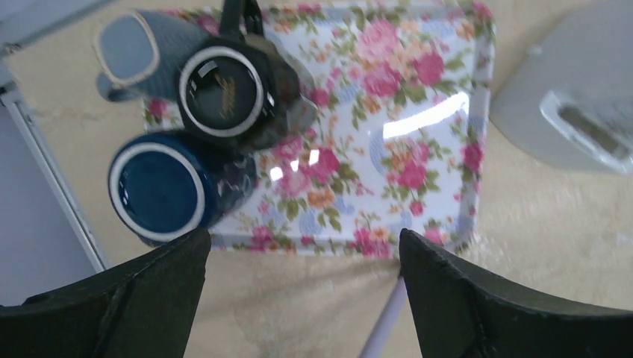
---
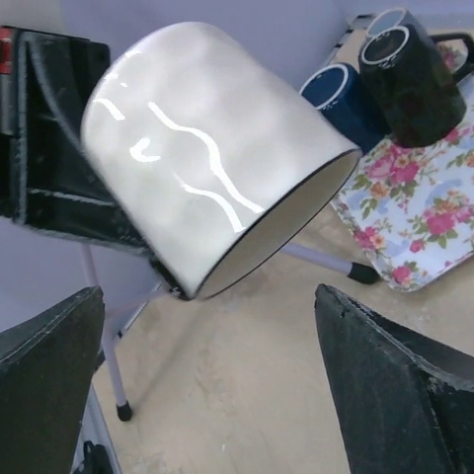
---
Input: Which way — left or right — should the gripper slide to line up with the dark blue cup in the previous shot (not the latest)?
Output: left
